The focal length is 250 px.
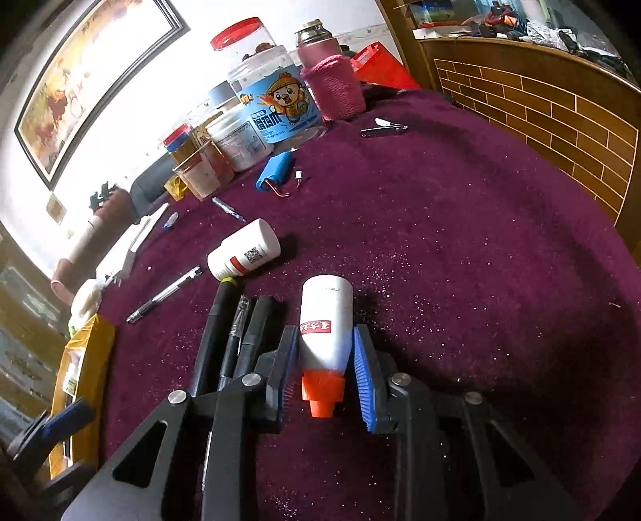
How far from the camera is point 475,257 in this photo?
0.411ft

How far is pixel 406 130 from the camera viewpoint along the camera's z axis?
242 mm

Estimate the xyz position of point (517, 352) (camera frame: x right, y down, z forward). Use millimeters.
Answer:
(93, 39, 86)

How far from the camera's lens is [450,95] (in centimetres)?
79.6

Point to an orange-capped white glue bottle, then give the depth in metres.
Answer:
[327, 321], 0.111 metres

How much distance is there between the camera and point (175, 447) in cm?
4.4

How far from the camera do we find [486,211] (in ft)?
0.456

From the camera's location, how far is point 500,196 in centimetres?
13.8

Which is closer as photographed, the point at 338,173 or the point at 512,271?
the point at 512,271

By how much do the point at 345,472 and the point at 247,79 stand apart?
16.01 inches

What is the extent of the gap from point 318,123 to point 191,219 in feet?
0.820

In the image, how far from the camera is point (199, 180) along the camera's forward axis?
1.131 feet

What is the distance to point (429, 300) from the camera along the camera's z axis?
4.88 inches

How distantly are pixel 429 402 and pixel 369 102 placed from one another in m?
0.420

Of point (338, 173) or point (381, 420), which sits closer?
point (381, 420)

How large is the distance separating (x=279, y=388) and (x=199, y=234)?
0.285 metres

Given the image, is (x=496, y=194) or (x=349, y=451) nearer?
(x=349, y=451)

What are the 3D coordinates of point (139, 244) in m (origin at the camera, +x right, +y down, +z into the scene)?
(-0.404, -0.060, 0.434)
